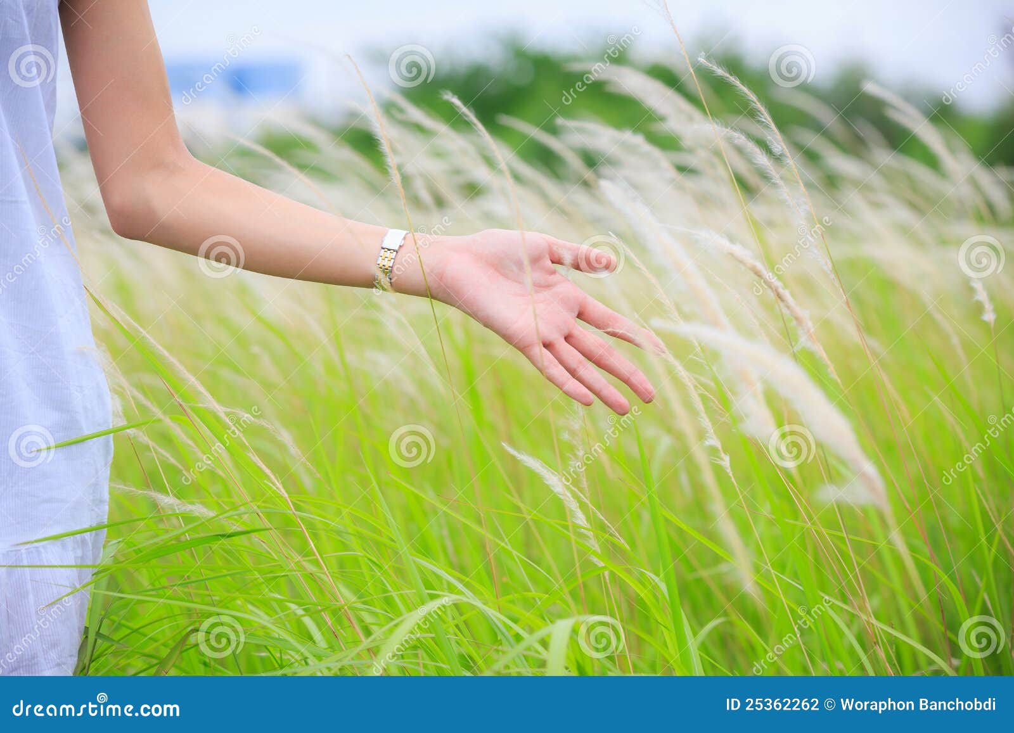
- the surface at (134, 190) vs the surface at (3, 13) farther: The surface at (134, 190)
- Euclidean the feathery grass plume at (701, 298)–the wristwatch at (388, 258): 25 centimetres
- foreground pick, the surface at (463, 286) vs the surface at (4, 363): The surface at (4, 363)
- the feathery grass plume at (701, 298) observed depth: 76 centimetres
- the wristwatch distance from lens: 85 centimetres
